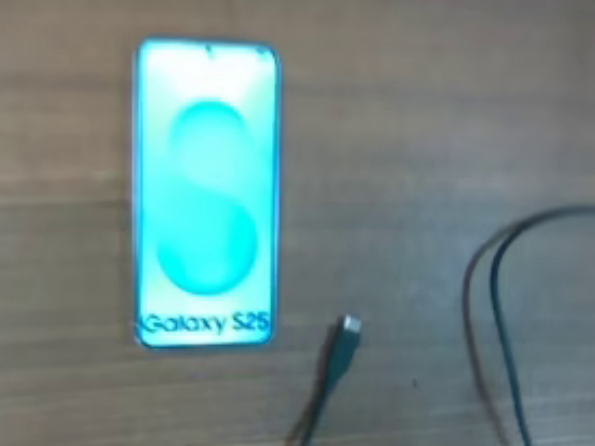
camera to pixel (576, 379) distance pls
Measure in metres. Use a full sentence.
Along the camera's viewing axis, pixel (576, 379) is 0.439m out.
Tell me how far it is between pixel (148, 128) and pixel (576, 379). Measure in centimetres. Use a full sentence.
Measured in 3D, the distance from pixel (148, 128) to pixel (576, 379) is 29.4cm.
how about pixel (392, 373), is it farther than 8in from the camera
Yes
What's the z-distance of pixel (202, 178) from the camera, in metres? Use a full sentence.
Seen from the camera, pixel (202, 178) lies at a depth of 0.338m.
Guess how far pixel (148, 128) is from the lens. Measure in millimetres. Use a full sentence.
Measured from the camera, pixel (148, 128) is 327mm away.
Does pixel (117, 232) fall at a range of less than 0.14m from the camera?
No
